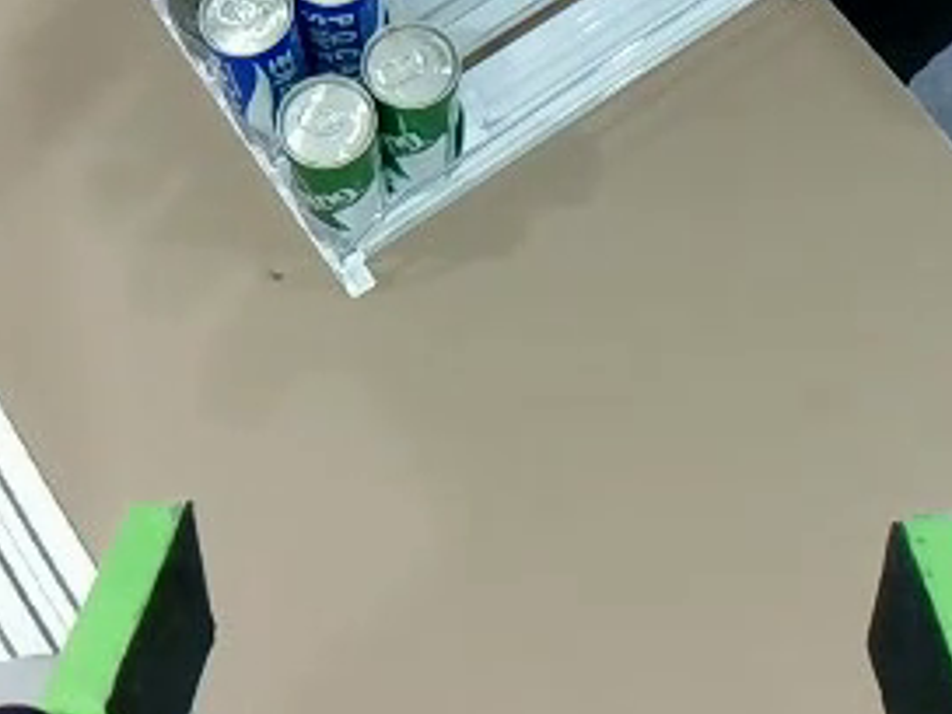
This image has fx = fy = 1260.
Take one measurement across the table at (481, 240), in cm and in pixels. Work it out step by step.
Real size ≈ 58.2 cm
Edges: (77, 530), (811, 4)
Size in the image = √((811 - 77)² + (530 - 4)²) = 903 px
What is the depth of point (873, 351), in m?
0.76
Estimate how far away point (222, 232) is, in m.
0.77
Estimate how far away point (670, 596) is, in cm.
70.3
